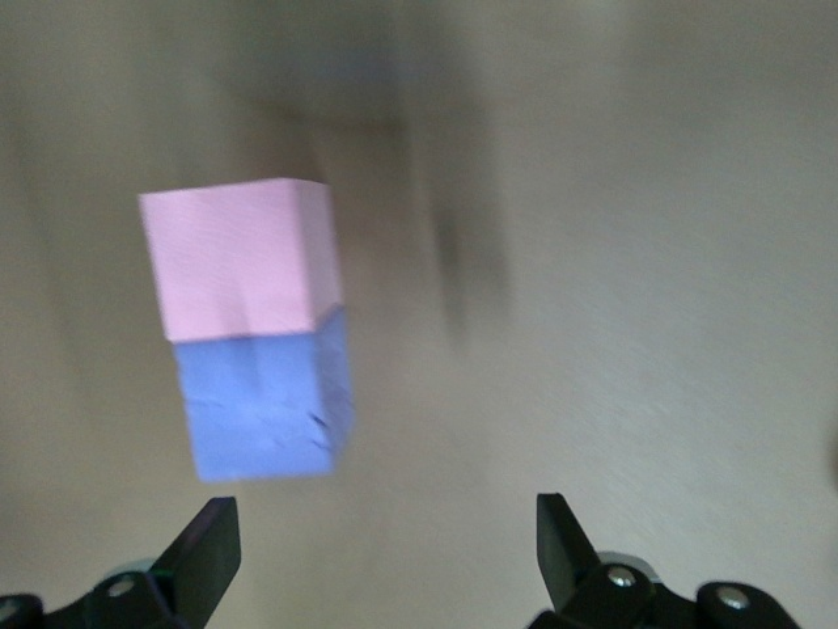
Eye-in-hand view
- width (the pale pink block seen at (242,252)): 8 cm
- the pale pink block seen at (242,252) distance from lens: 20 cm
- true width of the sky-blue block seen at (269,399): 8 cm
